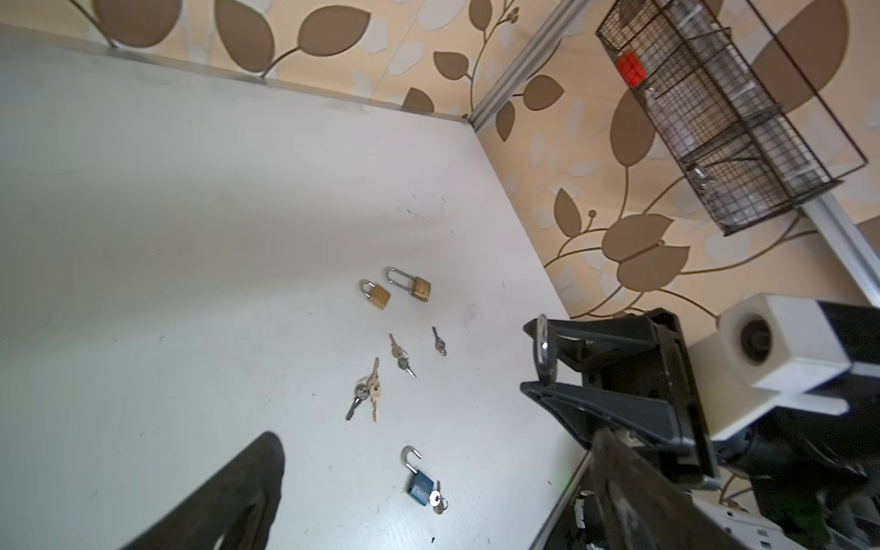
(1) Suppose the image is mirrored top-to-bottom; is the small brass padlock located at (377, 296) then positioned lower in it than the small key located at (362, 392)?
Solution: Yes
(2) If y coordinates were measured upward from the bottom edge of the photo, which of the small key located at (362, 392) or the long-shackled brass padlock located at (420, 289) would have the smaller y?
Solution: The small key
